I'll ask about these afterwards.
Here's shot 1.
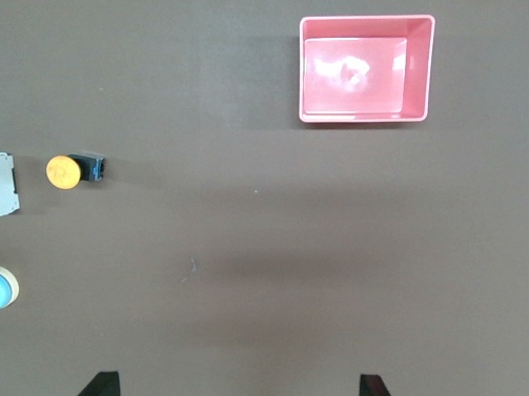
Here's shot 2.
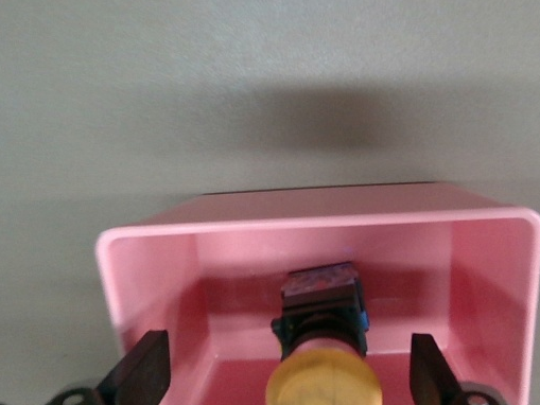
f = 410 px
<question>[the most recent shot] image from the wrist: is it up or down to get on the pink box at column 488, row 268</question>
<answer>Up</answer>
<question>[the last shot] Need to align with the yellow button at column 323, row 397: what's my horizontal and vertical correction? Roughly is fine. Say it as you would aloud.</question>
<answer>Right twelve millimetres, then down two millimetres</answer>
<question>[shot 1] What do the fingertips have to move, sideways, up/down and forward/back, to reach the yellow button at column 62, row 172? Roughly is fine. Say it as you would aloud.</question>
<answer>Left two hundred thirty-two millimetres, then up ninety-eight millimetres, then forward three hundred twenty-nine millimetres</answer>
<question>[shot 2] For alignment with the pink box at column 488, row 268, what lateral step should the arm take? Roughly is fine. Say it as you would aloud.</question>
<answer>Right eighty-one millimetres</answer>
